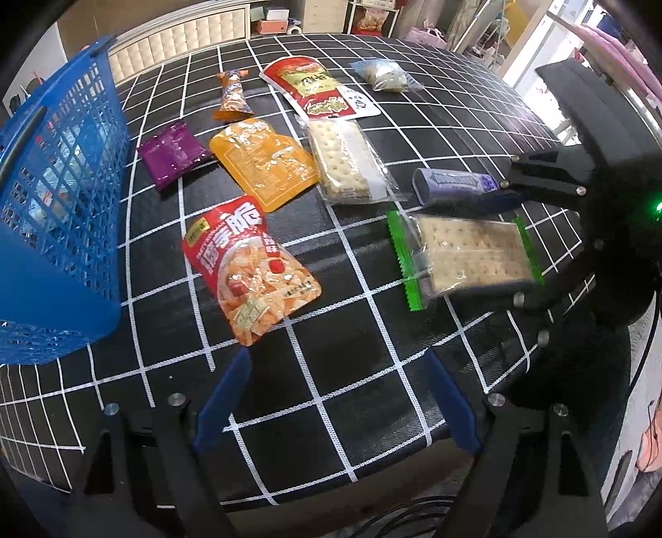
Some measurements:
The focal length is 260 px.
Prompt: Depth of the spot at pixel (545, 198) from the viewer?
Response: 0.119 m.

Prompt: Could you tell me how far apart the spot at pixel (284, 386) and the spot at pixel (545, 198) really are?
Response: 0.203 m.

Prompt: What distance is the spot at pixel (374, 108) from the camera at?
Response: 0.221 m.

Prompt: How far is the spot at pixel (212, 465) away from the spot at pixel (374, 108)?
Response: 0.329 m.

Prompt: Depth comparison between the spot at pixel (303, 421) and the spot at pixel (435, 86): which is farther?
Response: The spot at pixel (435, 86).

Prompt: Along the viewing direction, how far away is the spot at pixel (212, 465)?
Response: 0.105 m.

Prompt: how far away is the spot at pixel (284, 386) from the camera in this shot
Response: 0.129 m.

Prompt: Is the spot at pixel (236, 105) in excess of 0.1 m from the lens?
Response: Yep.

